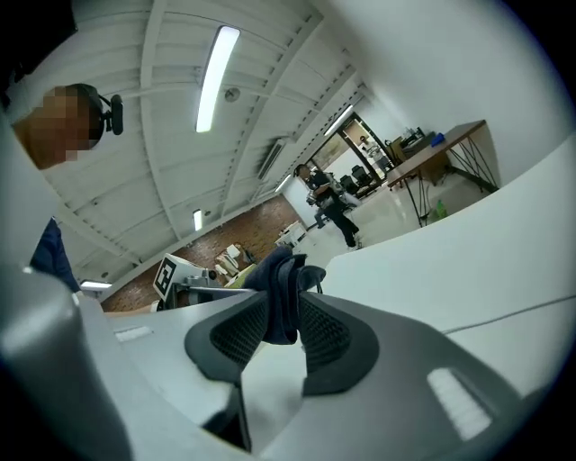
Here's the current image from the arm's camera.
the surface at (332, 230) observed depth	153 inches
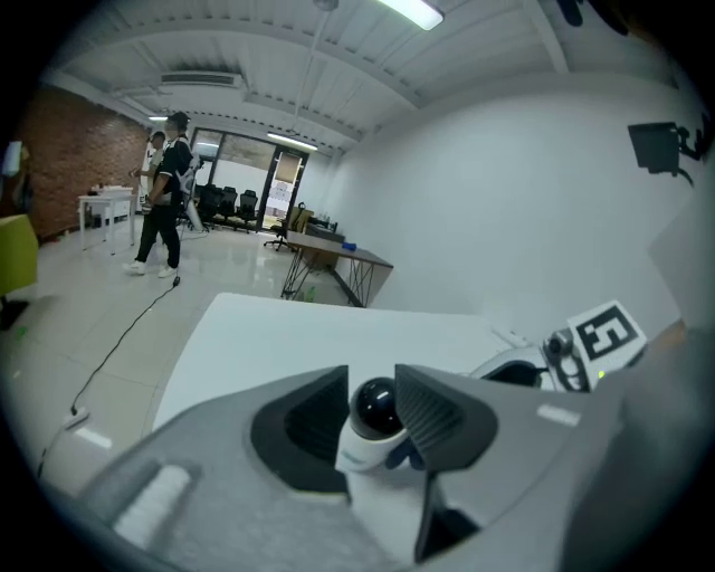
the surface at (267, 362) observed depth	9 inches
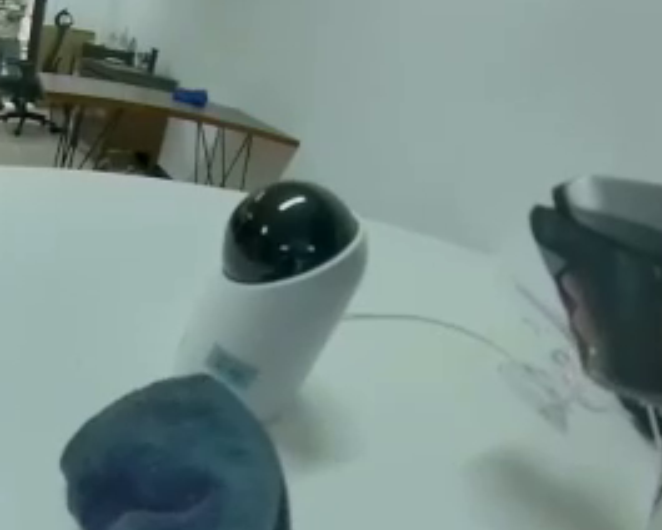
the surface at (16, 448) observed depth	4 inches
